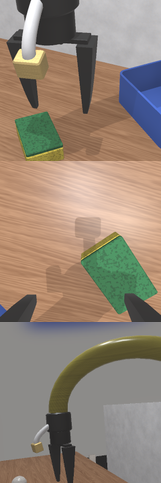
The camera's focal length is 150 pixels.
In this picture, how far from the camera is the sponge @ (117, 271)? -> 172mm
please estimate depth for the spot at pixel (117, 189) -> 182mm
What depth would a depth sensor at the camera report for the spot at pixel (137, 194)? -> 182mm
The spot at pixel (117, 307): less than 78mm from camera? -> No
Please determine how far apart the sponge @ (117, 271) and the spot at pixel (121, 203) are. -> 84mm
